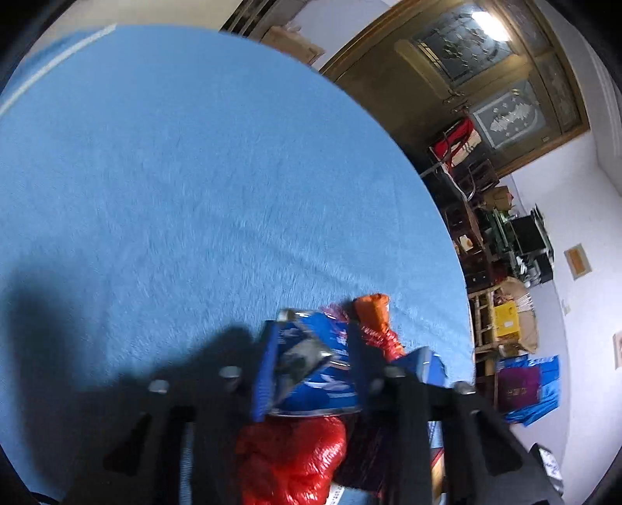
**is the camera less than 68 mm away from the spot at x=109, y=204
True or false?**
false

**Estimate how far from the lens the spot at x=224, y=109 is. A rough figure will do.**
159 mm

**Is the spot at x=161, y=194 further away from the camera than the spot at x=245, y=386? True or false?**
true

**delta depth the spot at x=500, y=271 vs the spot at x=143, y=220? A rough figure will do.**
1735 mm

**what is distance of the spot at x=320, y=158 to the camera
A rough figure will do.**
216 mm

